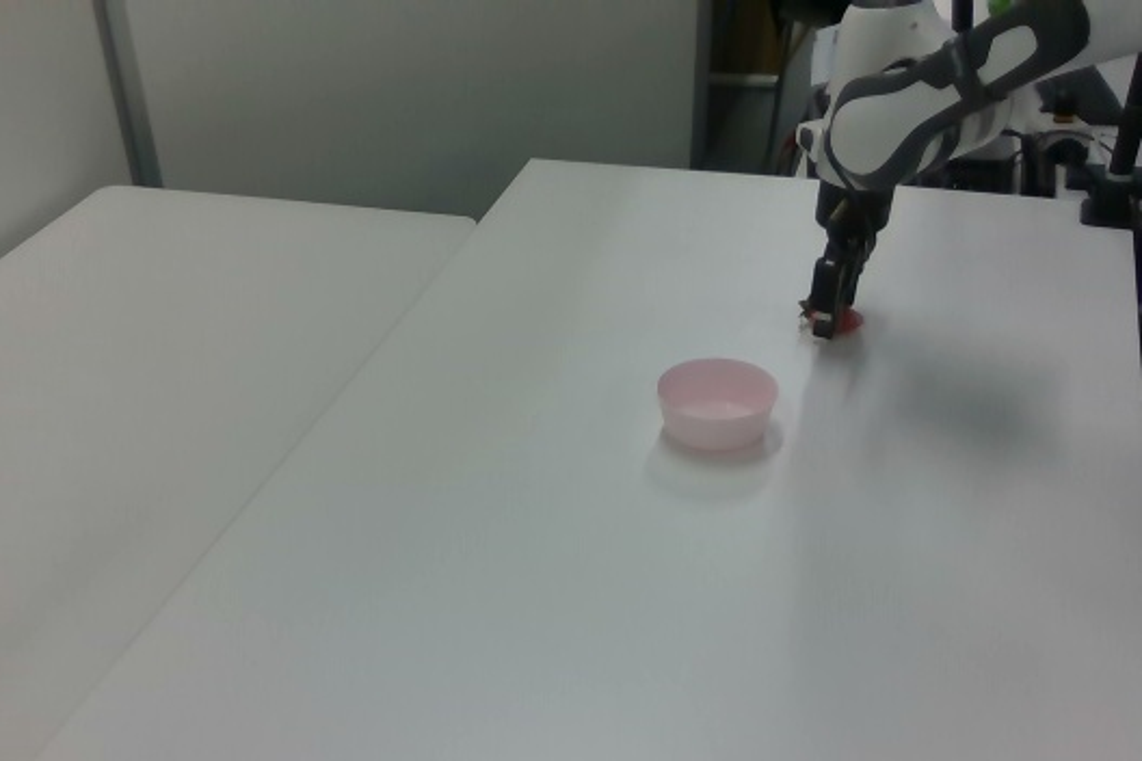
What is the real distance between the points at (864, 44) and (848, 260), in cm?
23.0
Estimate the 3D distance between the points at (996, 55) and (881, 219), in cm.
30.2
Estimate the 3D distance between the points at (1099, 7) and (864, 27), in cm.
25.7
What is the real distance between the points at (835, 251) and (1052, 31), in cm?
37.2
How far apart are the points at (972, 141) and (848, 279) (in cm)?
21.7
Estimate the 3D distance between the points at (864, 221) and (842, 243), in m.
0.03
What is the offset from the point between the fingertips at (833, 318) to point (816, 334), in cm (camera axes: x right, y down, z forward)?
-2.9, 2.2, -3.4
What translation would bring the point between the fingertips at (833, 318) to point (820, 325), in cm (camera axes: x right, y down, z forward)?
-2.7, 1.4, -4.5
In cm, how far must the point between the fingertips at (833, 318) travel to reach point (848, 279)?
8.0
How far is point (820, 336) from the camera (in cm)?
143.0
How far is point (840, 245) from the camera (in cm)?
136.8
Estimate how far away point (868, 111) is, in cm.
115.7
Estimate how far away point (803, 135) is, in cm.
138.1
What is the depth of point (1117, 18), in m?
1.00
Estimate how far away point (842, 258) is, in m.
1.37
